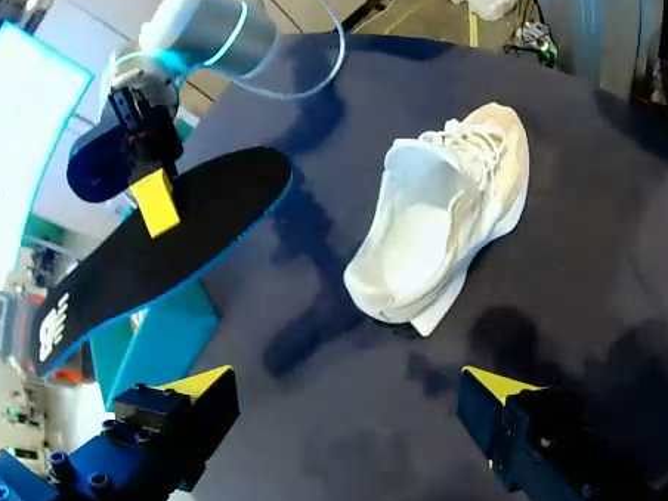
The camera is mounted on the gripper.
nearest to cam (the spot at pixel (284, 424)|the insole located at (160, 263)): the insole located at (160, 263)
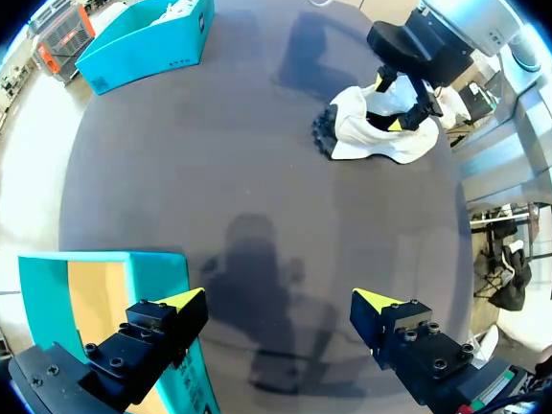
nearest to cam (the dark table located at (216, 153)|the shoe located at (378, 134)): the shoe
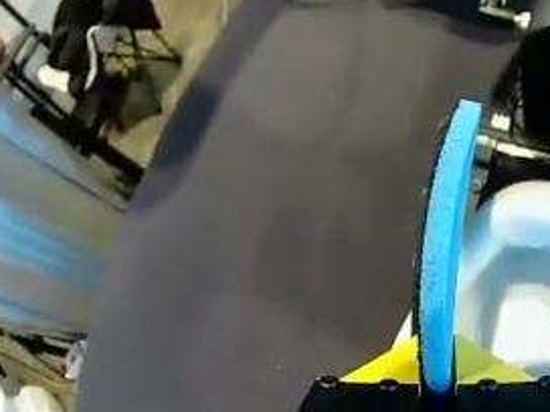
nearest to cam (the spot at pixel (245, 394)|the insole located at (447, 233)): the insole located at (447, 233)
